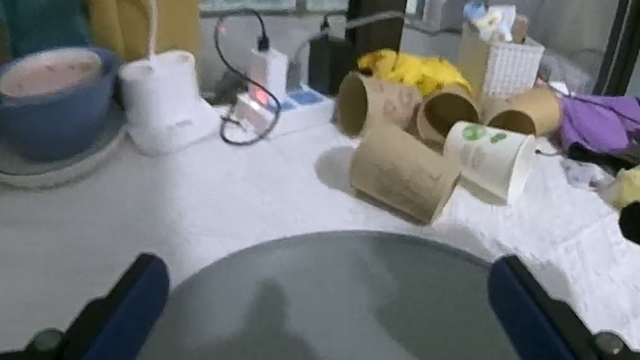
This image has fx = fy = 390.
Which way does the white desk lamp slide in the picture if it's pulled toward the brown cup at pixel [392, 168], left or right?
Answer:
right
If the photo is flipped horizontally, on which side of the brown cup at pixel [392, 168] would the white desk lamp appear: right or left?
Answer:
right
